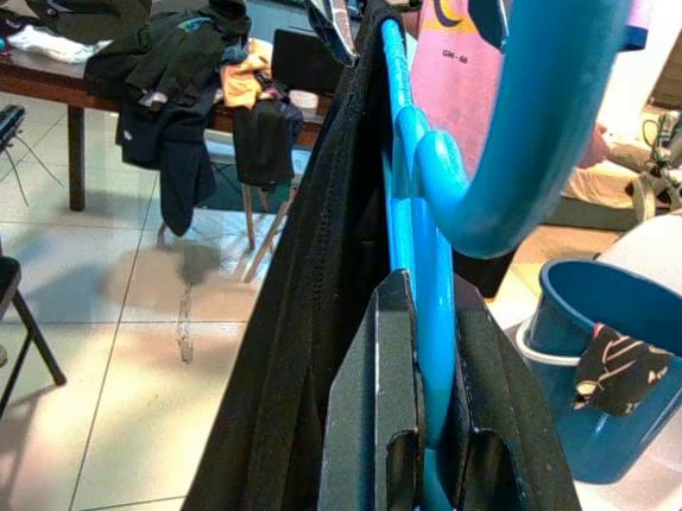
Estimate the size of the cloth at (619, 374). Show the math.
Real span ~ 9.4 cm
Edge pixels: (604, 410), (634, 340)
Apparent span = sqrt((634 - 604)**2 + (410 - 340)**2) = 76 px
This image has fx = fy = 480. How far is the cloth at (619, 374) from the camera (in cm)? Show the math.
Distance from the camera = focal length * real span / apparent span = 480 * 9.4 / 76 = 59.4 cm
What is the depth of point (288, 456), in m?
0.119
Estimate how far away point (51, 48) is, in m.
1.160
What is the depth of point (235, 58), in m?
1.215
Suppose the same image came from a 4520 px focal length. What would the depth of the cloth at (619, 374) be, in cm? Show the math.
Distance from the camera = focal length * real span / apparent span = 4520 * 9.4 / 76 = 559.1 cm
